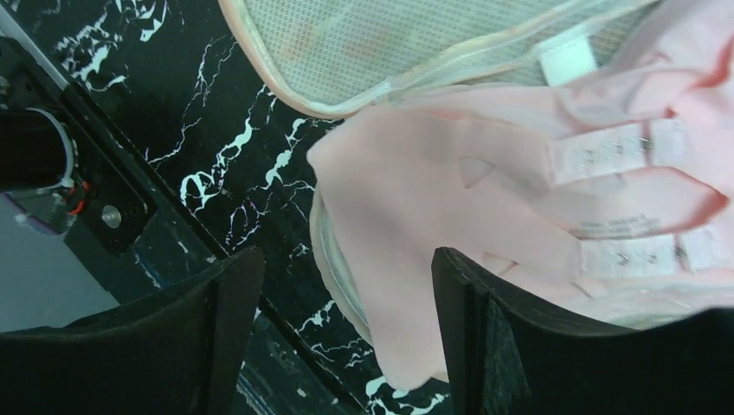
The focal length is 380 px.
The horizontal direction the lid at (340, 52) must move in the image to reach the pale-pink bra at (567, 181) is right.
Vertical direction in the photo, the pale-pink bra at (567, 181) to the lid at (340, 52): up.
